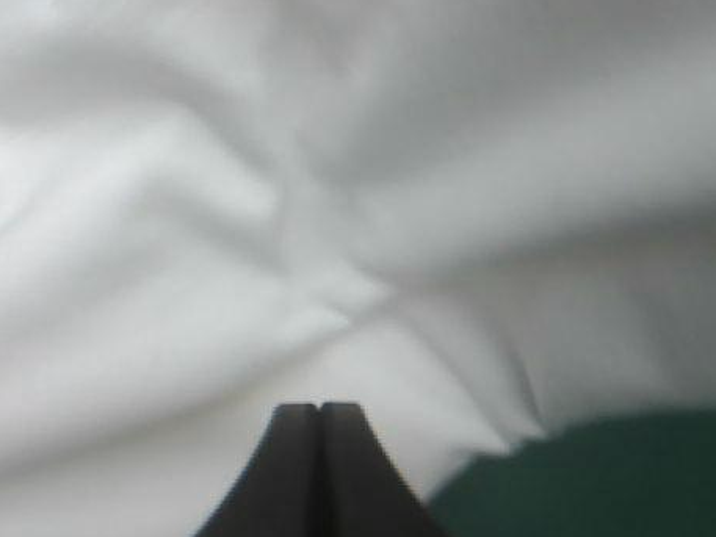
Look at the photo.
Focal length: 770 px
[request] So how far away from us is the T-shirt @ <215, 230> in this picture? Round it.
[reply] 7 inches
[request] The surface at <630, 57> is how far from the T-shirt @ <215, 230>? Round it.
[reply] 5 inches
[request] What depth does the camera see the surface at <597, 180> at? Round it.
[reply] 8 inches
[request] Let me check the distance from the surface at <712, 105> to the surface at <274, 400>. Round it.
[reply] 5 inches
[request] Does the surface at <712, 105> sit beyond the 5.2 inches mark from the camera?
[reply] yes
